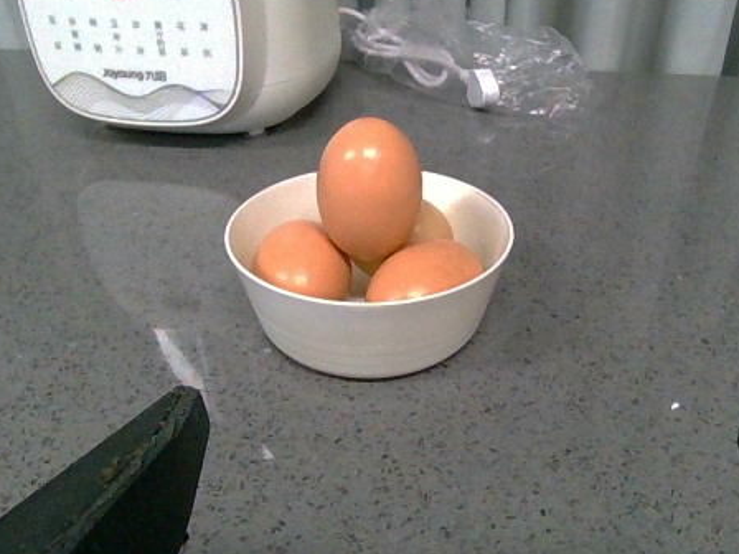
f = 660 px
Report the depth value at the point at (736, 549). Report lengths in centimetres. Round it.

19

Find the depth of the point at (208, 360). Report lengths in centimetres. Round it.

28

Work out how far the point at (465, 327) is from the camera's viewpoint. Report lengths in centimetres. Round it.

26

How far does the point at (235, 538) sit from the point at (433, 32) (centimetres)? Round it.

49

farther from camera: the point at (433, 32) or the point at (132, 335)?

point at (433, 32)

Which one is closer to the lens, the point at (363, 267) or the point at (235, 538), in this image?

point at (235, 538)

how far away is the point at (132, 335) from the point at (465, 327)
Report lengths in centimetres. Round it.

15

